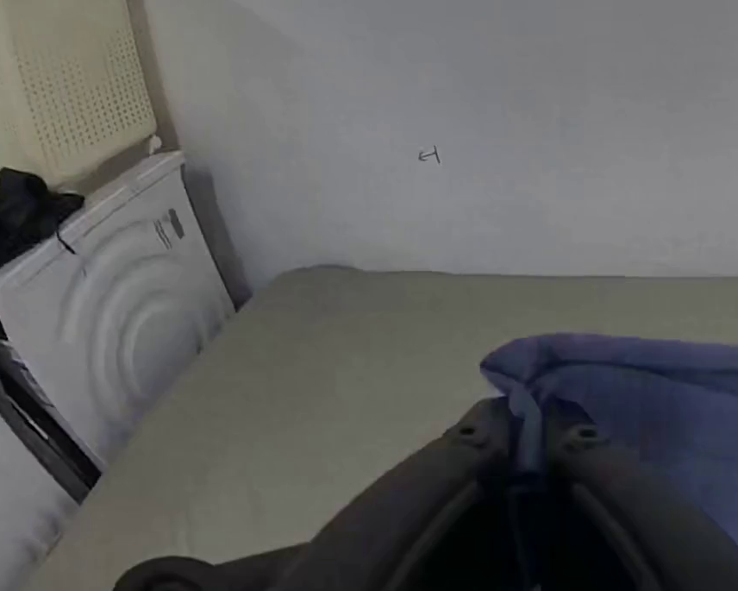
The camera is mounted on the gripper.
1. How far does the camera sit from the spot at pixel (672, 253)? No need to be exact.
I'd estimate 86 centimeters.
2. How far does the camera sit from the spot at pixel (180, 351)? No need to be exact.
I'd estimate 115 centimeters.
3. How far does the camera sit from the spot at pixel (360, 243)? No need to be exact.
I'd estimate 117 centimeters.
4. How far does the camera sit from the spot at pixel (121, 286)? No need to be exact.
I'd estimate 99 centimeters.
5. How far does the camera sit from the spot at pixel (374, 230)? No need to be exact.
I'd estimate 113 centimeters.
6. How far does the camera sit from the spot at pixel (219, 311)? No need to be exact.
I'd estimate 127 centimeters.
